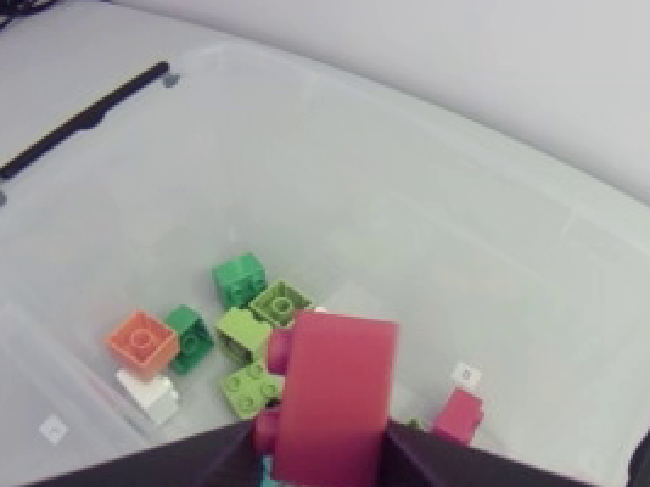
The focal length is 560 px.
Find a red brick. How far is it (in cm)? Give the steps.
Location: (334, 393)
Opposite edges: (282, 394), (388, 411)
Apparent size = sqrt((388 - 282)^2 + (411 - 394)^2) = 107 px
Physical size: about 1.9 cm
Depth = focal length * physical size / apparent size = 560 * 1.9 / 107 = 9.9 cm
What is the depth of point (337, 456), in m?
0.093
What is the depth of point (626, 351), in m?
0.216
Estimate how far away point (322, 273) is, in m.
0.344
